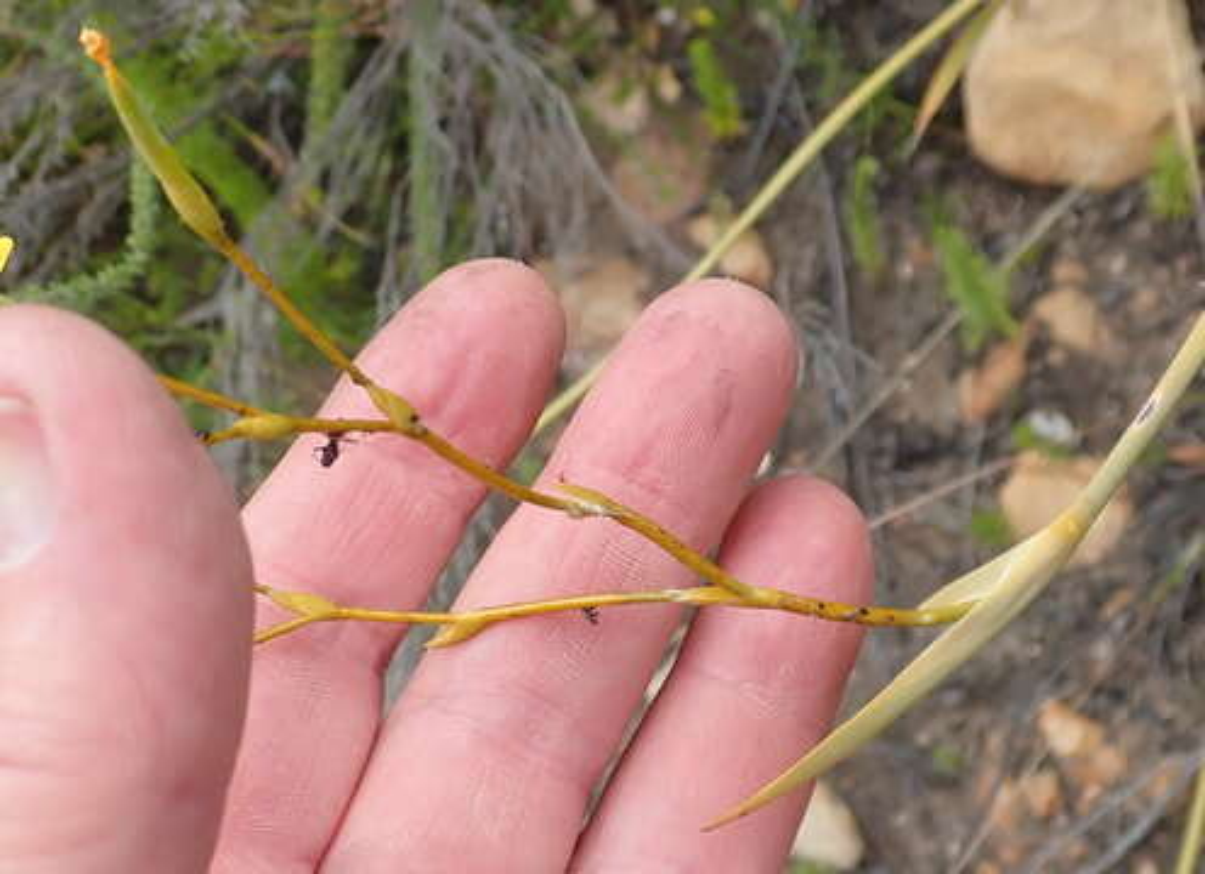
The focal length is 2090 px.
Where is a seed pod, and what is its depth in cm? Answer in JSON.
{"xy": [156, 149], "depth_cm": 17.5}
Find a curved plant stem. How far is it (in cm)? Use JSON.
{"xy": [562, 501], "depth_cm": 20.6}
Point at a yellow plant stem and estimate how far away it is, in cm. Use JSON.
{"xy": [402, 409], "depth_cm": 19.1}
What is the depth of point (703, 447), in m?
0.259
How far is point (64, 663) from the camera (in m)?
0.178
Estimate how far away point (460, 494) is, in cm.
26.9
